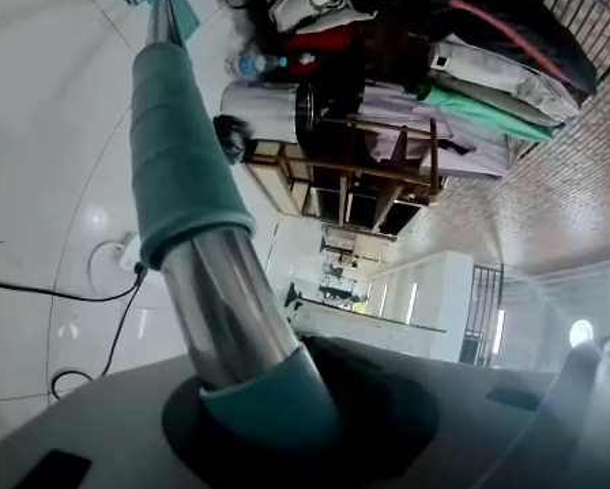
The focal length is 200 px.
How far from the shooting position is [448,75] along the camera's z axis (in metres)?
0.427

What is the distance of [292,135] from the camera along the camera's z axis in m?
0.617

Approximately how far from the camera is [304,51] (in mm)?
538

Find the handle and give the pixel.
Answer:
[185, 173]

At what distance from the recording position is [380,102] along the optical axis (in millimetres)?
825

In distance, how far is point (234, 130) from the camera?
1.887ft

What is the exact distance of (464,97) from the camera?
18.40 inches

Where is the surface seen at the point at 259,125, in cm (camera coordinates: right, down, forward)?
(-15.0, -39.3, 60.7)

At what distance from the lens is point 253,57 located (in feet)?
1.632

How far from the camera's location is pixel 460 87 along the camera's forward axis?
0.445m

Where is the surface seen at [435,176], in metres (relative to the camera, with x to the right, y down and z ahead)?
(0.445, -0.226, 0.614)
